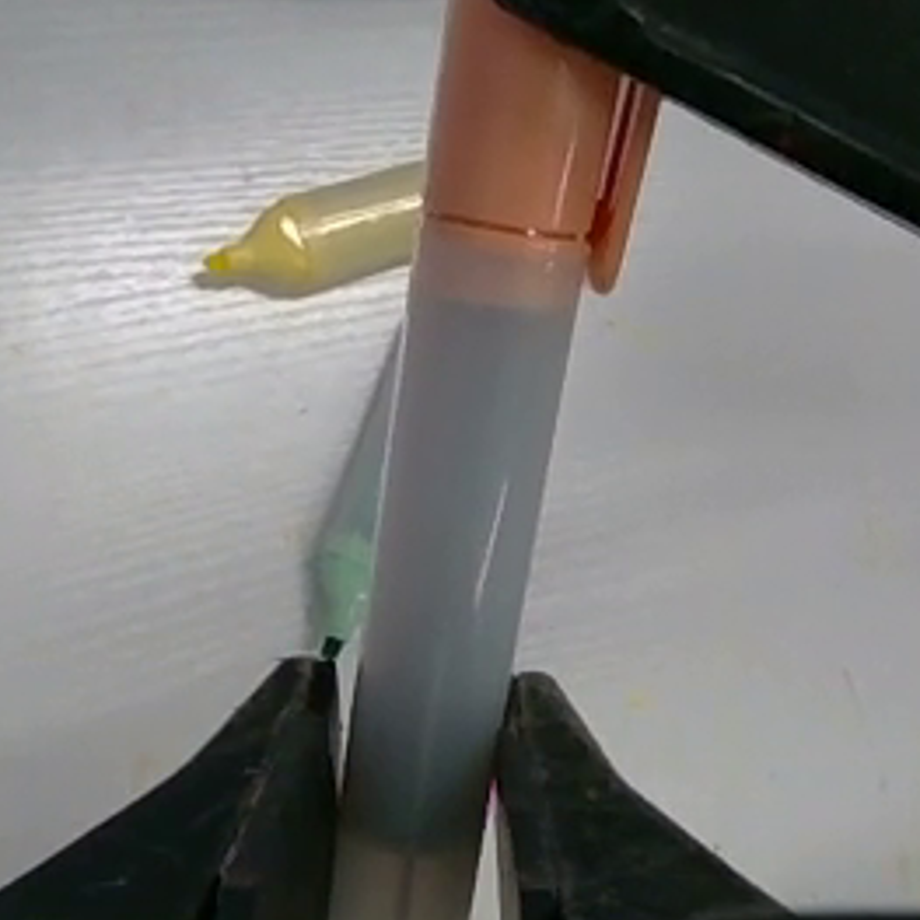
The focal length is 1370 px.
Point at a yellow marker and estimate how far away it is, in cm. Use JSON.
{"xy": [341, 232], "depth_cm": 36.0}
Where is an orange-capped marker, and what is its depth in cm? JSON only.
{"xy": [536, 127], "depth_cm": 11.1}
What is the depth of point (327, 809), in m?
0.137
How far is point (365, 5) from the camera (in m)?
0.381
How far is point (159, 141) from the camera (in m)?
0.355
